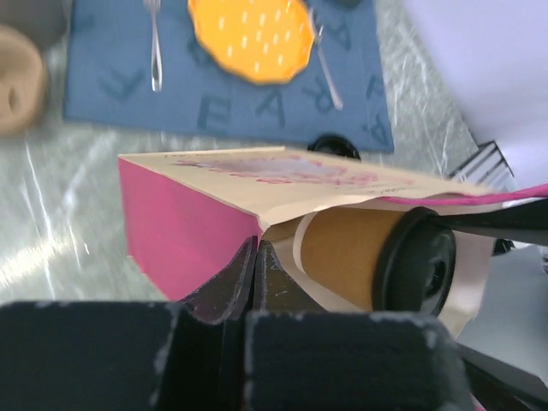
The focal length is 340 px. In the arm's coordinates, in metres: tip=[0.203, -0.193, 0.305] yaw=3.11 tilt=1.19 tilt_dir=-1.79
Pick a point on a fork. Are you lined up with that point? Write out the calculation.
Fork: at (157, 89)
Spot straight below the gripper: (167, 278)
Offset right in the image ~ -0.038 m
Offset up in the image ~ 0.239 m
Image right, in the arm's axes = (cos(yaw), sin(yaw)) = (cos(3.11), sin(3.11)) = (-1.000, 0.032)
Image up, in the arm's axes = (-sin(yaw), cos(yaw)) = (-0.032, -1.000)
Move = offset right * image right + offset up * image up = -0.038 * (-1.000, 0.032) + 0.239 * (-0.032, -1.000) = (0.030, -0.240) m
Target = tip + move = (0.203, -0.193) + (0.030, -0.240) = (0.233, -0.433) m
Distance to move = sqrt(0.030**2 + (-0.240)**2) = 0.242 m
Lined up (within 0.02 m)? 0.242 >= 0.02, so no
